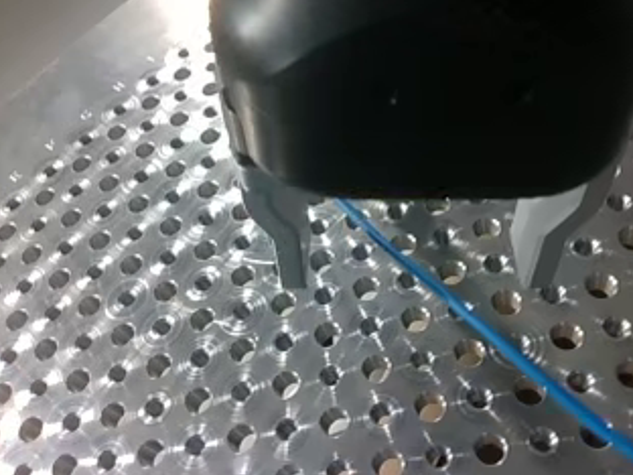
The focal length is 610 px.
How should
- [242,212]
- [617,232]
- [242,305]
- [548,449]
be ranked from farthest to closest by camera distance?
1. [242,212]
2. [242,305]
3. [617,232]
4. [548,449]

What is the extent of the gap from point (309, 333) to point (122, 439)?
65 mm

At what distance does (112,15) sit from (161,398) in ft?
0.697

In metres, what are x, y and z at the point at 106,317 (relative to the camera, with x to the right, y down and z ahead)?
(-0.072, 0.028, 0.220)

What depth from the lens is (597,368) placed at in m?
0.165

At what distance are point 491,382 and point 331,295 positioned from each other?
5.8cm

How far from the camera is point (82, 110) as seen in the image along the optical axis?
287 millimetres

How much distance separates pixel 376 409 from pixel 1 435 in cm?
12.2

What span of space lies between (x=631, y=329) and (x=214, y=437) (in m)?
0.125

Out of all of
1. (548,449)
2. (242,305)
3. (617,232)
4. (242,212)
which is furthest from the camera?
(242,212)

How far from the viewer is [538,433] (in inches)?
6.32

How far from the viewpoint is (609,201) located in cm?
19.3

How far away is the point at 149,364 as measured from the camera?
20.5cm

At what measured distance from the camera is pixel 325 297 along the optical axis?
0.660 feet

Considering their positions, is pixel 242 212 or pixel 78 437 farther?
pixel 242 212

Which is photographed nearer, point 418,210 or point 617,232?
point 617,232

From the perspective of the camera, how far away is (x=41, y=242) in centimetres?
24.8

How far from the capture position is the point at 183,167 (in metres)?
0.252

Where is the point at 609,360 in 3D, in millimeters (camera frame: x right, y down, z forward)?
(81, 34, 165)

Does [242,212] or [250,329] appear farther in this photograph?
[242,212]

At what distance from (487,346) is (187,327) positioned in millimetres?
99

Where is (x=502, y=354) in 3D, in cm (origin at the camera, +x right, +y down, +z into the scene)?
(5.4, 3.4, 17.4)

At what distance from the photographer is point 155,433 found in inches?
7.52
